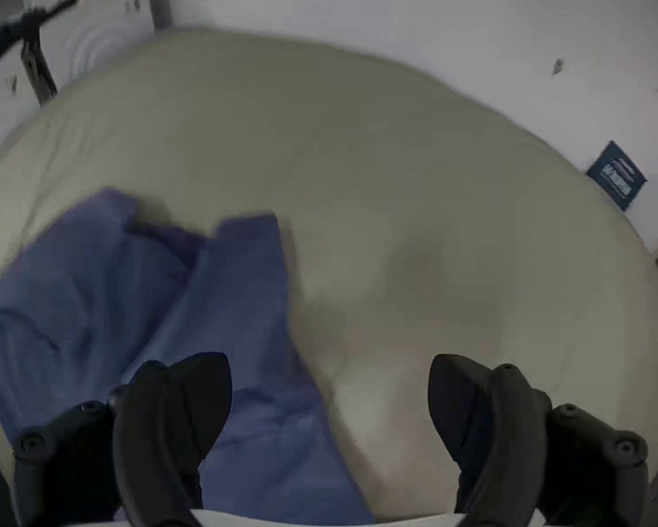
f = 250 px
How far into the scene is the spot at <231, 35>, counting from the camera? Measure in centimetres. Roughly is fine. Answer: 45
I'd like the distance from the camera to the spot at <398, 164>. Measure in centimetres. Roughly is fine. Answer: 26
Depth estimate for the spot at <410, 40>, please. Measure in centimetres. Roughly is fine. Answer: 44
Is the spot at <485, 51> more distant from the camera than 20 centimeters? Write 1 for yes and 0 for no. Answer: 1
How far is the spot at <120, 268> from where the picture was taken? Measure in centimetres. Roughly is fine. Answer: 16
Estimate the distance between the camera and the spot at <197, 396>. Measure in centimetres. Roughly is fine. Answer: 8
